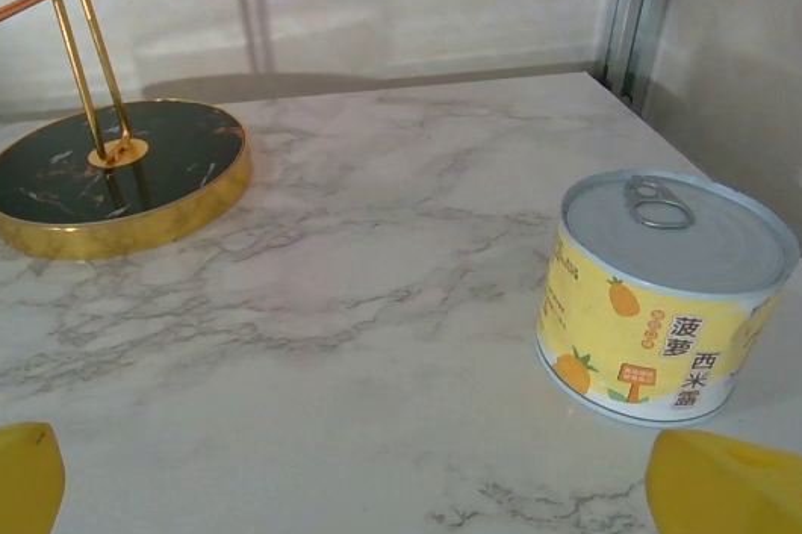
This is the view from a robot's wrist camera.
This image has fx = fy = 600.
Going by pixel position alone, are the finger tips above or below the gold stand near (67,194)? below
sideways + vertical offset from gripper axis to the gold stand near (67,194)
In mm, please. 156 mm to the left and 45 mm down
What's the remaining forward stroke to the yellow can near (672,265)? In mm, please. 97 mm
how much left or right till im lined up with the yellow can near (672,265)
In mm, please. 100 mm to the right
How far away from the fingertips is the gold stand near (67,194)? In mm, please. 279 mm
